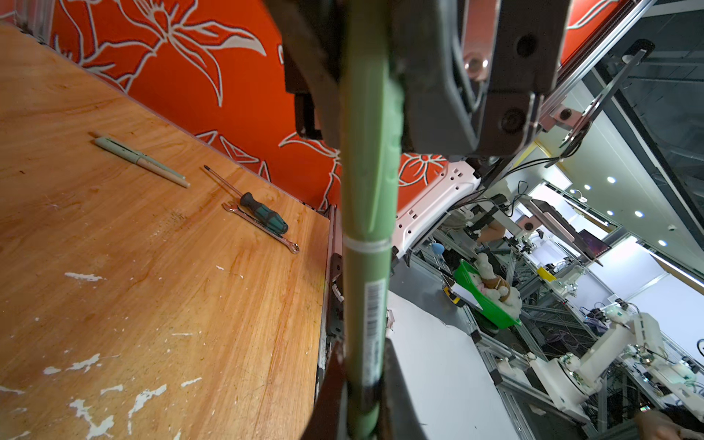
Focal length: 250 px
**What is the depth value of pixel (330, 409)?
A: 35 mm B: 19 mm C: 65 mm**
C

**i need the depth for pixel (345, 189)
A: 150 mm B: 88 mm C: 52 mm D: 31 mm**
C

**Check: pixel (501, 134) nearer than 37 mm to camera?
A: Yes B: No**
B

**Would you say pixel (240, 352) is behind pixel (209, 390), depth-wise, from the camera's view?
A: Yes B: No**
A

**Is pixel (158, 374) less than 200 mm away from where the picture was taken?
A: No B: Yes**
A

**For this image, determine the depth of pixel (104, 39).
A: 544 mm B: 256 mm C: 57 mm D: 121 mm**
A

